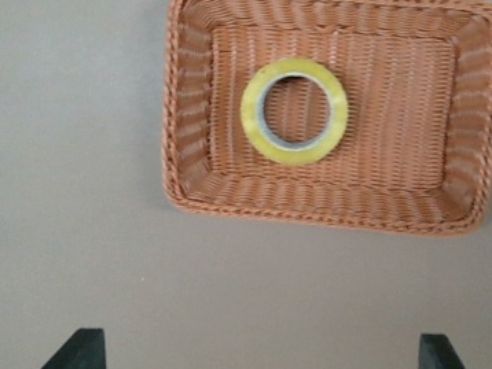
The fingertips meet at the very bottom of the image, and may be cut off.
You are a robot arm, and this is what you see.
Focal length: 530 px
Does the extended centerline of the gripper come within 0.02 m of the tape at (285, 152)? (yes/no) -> No
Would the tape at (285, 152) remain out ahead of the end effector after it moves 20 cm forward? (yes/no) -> Yes
